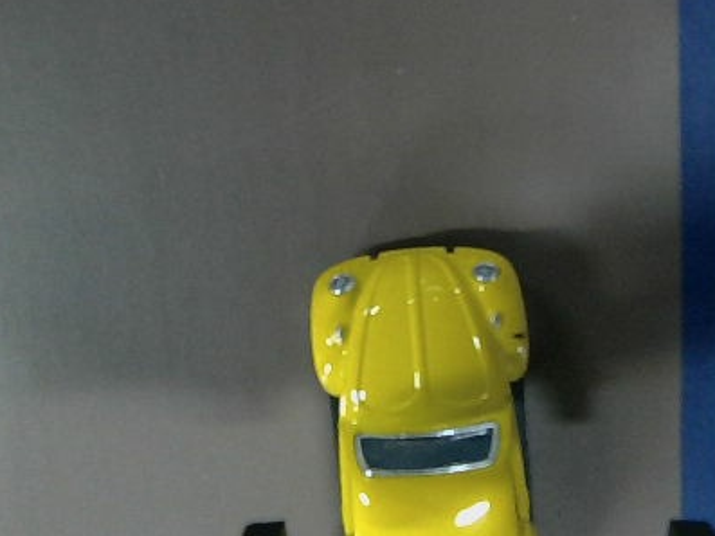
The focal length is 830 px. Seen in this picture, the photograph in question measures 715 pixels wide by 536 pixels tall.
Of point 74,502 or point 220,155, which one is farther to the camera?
point 74,502

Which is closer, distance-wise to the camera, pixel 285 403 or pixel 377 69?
pixel 377 69

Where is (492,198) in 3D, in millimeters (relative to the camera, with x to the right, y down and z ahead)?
(32, -16, 195)

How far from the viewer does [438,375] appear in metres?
0.178

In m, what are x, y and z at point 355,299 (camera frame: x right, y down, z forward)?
(0.000, 0.007, 0.185)

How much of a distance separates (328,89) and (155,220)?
5.2 centimetres

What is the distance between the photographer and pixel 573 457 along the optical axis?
20.8 cm

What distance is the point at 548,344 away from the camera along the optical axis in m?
0.202

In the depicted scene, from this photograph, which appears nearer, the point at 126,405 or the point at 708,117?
the point at 708,117

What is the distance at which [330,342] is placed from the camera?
7.31 inches

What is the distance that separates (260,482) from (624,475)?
0.092 meters

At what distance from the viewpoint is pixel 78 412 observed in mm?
215

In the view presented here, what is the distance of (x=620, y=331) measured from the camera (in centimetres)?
19.9

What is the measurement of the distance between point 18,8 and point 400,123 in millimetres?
91

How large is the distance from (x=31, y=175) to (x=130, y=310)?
1.55 inches

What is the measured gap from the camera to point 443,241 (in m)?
0.199

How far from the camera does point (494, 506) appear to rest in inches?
6.98

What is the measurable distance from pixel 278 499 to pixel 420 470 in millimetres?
54

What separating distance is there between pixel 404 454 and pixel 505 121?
0.079 m

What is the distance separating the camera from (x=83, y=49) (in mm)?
195

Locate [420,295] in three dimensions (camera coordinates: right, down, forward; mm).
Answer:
(14, 6, 181)
